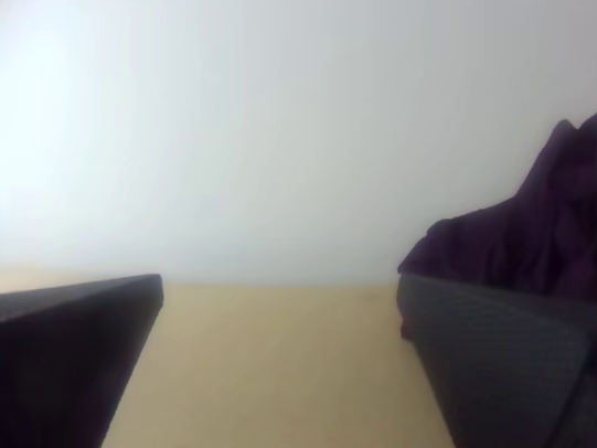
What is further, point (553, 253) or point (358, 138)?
point (358, 138)

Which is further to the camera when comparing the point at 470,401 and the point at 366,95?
the point at 366,95

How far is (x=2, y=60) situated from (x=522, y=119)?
140.5 cm

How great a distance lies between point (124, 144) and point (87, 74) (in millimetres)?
213

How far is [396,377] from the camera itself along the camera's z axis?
0.36 meters

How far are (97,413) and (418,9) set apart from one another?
684 millimetres

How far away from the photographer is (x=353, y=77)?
24.13 inches

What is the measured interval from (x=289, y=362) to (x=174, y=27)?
660 millimetres

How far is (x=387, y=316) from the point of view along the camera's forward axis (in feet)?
1.59

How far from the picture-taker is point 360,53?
1.966 feet

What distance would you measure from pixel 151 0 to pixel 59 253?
0.72m

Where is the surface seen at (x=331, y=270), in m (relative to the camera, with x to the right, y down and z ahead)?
(0.062, 0.088, 0.706)

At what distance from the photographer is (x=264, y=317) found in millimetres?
525

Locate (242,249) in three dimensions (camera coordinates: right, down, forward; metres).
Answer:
(-0.111, 0.052, 0.747)

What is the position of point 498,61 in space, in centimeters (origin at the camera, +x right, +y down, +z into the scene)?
(35.0, -27.2, 54.5)

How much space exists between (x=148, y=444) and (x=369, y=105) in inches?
23.02

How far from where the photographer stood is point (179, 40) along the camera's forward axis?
674mm

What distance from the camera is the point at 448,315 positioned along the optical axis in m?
0.08

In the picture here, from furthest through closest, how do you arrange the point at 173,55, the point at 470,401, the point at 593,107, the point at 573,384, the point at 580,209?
the point at 173,55
the point at 593,107
the point at 580,209
the point at 470,401
the point at 573,384

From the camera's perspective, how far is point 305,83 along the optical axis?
0.64 m

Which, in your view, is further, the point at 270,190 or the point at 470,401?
the point at 270,190

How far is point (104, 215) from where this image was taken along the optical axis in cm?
83.3

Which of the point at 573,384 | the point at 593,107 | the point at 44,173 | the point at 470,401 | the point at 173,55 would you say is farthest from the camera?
the point at 44,173
